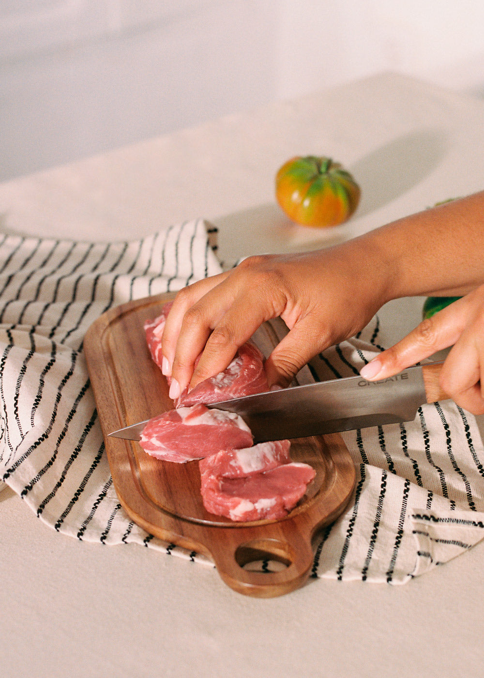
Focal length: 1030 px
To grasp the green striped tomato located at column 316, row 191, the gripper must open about 7.3 centimetres.
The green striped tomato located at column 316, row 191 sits 87.1 centimetres from the camera.
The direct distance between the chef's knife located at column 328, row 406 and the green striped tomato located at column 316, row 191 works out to 30.7 centimetres.
